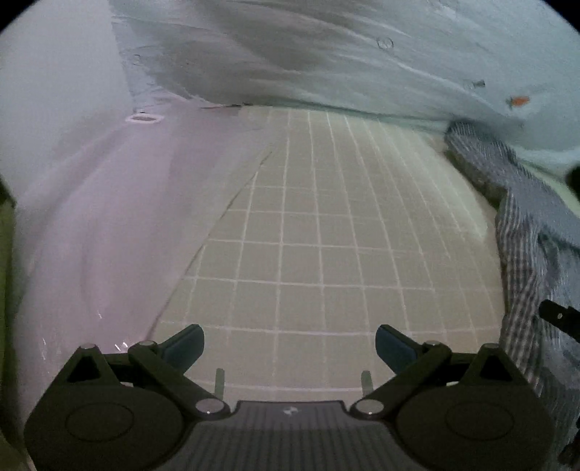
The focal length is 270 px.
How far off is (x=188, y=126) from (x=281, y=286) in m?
0.381

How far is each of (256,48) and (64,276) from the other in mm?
475

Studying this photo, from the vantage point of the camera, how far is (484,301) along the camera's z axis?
0.237 metres

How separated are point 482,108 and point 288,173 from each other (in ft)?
1.430

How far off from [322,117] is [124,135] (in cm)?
39.9

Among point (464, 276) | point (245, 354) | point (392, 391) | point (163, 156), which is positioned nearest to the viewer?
point (392, 391)

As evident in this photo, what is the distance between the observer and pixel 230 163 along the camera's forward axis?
0.358 metres

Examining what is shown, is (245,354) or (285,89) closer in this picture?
(245,354)

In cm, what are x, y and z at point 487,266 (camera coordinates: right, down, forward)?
(24.1, 0.5, 27.2)

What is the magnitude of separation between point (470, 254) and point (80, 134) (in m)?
0.625

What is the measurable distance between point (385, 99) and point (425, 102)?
82 mm

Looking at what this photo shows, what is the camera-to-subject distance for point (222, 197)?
0.310 m

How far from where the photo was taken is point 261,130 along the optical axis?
1.395 feet

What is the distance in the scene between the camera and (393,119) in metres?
0.462

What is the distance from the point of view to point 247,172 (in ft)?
1.132

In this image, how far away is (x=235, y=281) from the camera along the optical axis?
0.795 feet

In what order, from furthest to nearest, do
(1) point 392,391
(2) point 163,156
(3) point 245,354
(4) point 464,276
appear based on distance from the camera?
(2) point 163,156
(4) point 464,276
(3) point 245,354
(1) point 392,391

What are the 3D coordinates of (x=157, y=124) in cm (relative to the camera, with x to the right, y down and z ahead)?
(-27.2, -28.0, 44.2)

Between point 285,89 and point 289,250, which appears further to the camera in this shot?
point 285,89

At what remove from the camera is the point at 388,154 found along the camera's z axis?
41.7 cm

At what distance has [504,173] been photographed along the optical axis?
0.403 metres

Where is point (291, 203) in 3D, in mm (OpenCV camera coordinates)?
(-1, -70, 313)

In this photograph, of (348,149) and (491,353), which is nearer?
(491,353)
